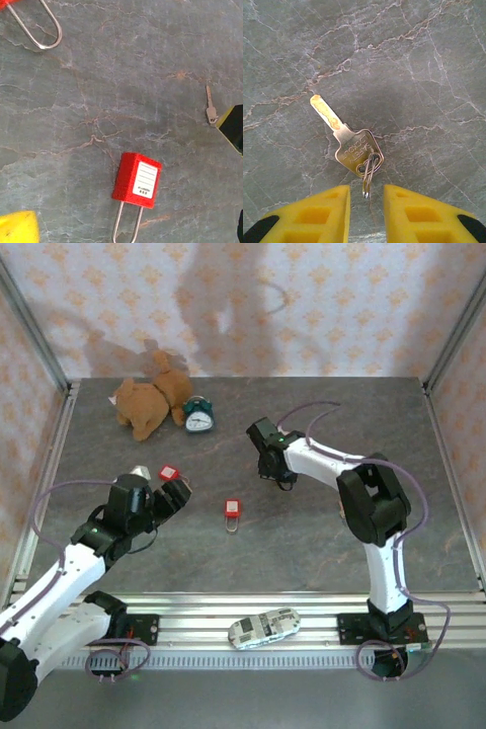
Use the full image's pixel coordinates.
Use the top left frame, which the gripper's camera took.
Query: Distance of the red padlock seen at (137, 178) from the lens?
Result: Approximately 25.4 centimeters.
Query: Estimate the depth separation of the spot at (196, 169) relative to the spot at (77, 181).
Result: The spot at (196, 169) sits 11.6 centimeters further back.
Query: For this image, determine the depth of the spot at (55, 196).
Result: Depth: 22.1 centimeters.
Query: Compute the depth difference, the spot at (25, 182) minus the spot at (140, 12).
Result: Around -9.4 centimeters, I think.
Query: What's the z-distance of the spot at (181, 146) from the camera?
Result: It's about 33.3 centimeters away.
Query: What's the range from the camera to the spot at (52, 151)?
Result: I'd estimate 22.2 centimeters.
